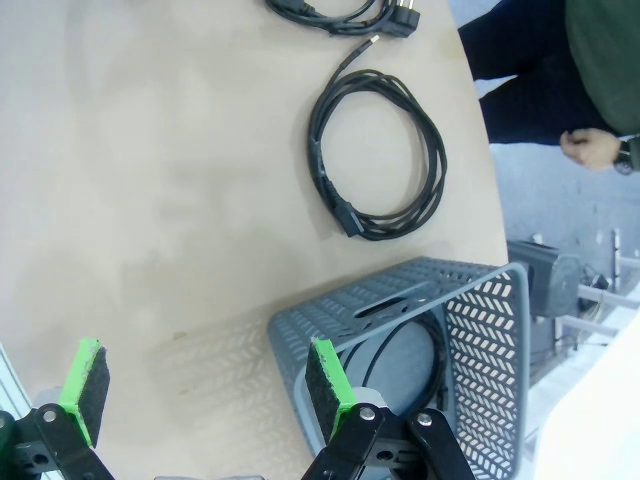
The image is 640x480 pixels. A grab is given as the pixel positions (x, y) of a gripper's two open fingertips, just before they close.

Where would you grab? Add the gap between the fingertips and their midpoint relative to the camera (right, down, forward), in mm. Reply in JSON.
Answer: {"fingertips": [[316, 232], [378, 196]], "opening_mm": 74, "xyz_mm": [28, -32, 348]}

